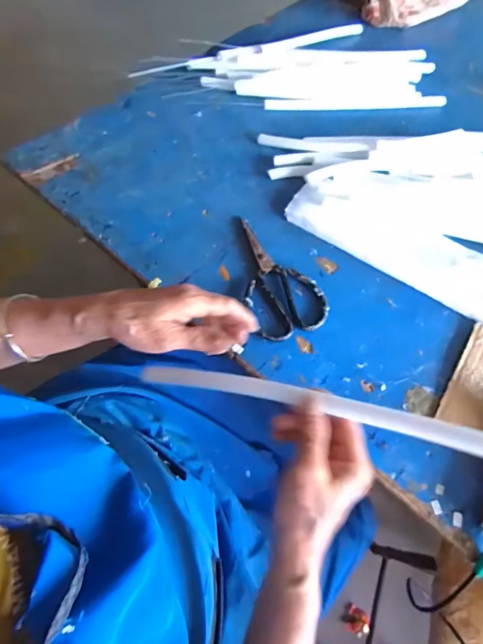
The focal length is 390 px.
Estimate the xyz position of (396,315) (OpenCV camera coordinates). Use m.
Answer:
(0.195, -0.011, 0.476)

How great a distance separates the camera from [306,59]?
2.111 feet

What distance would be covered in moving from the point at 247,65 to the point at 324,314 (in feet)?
1.598

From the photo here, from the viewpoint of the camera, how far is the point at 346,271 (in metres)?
0.507

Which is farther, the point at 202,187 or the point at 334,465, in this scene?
the point at 202,187

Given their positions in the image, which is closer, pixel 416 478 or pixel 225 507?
pixel 416 478

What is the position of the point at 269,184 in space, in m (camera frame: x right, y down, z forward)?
(0.044, -0.209, 0.571)

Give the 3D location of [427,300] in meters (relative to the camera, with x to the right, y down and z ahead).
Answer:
(0.239, -0.030, 0.482)

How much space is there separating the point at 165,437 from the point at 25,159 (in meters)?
0.447

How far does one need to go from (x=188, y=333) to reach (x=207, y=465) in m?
0.225

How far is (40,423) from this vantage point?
28.8cm

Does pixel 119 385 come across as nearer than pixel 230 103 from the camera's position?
Yes

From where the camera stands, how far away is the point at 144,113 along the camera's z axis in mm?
649

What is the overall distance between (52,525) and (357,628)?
0.964 m

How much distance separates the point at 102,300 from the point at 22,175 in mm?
347

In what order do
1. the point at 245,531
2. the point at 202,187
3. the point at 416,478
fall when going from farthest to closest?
the point at 202,187
the point at 245,531
the point at 416,478

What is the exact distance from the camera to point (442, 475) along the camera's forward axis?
15.76 inches

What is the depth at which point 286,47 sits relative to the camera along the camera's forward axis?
25.82 inches

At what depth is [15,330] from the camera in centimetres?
35.9

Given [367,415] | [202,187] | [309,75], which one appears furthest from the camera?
[309,75]

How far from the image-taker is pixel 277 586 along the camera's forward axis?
11.64 inches

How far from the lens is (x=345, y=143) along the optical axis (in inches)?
22.76

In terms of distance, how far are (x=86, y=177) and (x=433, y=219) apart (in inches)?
19.32
